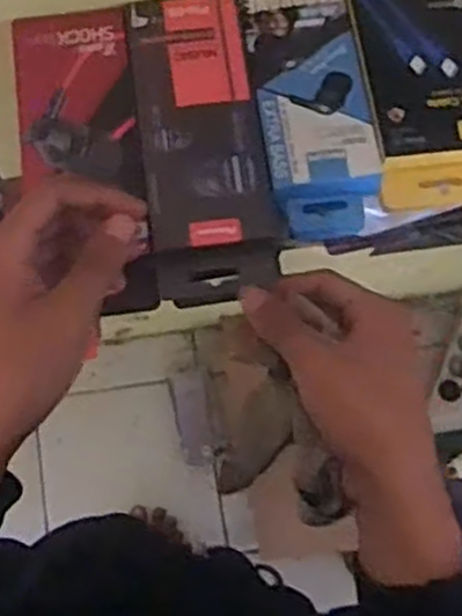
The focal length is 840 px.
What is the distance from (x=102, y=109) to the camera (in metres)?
0.489

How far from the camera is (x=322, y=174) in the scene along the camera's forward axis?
1.638ft

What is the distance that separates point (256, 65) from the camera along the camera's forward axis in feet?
1.655

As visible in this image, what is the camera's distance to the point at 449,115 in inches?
19.99

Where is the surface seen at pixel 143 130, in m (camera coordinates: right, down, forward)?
(-0.052, -0.105, 0.486)

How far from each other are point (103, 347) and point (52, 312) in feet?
3.737

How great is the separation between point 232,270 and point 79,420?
3.492ft

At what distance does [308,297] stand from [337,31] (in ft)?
0.540

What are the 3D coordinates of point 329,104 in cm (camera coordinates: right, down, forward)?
(5.8, -12.2, 50.5)

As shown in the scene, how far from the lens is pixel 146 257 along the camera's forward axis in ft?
1.581

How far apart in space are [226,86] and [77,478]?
111.9 cm

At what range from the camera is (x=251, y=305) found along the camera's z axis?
480mm

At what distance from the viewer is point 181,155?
48.5 cm

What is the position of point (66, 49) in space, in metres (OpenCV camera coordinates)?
(-0.100, -0.159, 0.495)

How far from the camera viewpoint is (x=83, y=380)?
148.7cm

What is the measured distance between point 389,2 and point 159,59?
14.8cm

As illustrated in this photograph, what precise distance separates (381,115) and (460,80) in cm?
5.3

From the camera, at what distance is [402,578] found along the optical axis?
438mm
